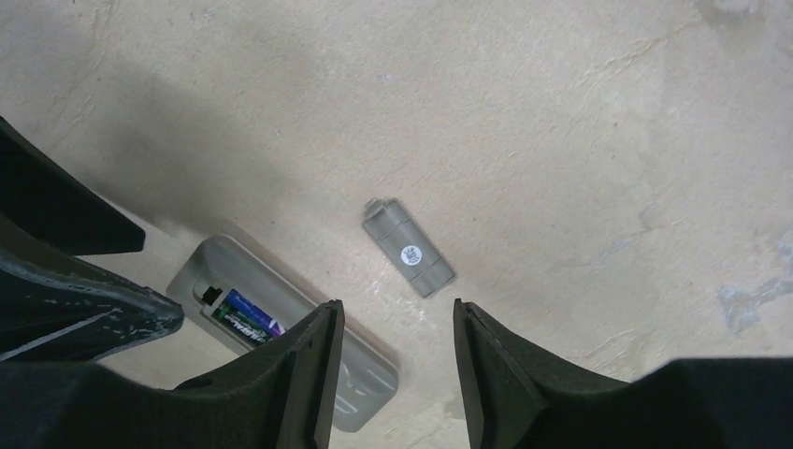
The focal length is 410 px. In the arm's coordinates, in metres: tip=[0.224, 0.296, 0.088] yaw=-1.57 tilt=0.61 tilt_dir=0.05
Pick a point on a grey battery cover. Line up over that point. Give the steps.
Grey battery cover: pixel (389, 224)
Going straight down, the gripper lands at: (404, 251)
Offset right in the image: about -0.008 m
Offset up in the image: about 0.015 m
Image right, in the arm's axes = (cos(yaw), sin(yaw)) = (cos(-1.57), sin(-1.57)) = (0.001, -1.000)
Image up, in the arm's axes = (-sin(yaw), cos(yaw)) = (1.000, 0.001)
Move = offset right * image right + offset up * image up = -0.008 * (0.001, -1.000) + 0.015 * (1.000, 0.001) = (0.015, 0.008) m
Target = tip + move = (0.224, 0.296) + (0.015, 0.008) = (0.239, 0.304) m
Distance to move = sqrt(0.015^2 + 0.008^2) = 0.017 m
Already lined up (within 0.02 m)? 0.017 < 0.02, so yes
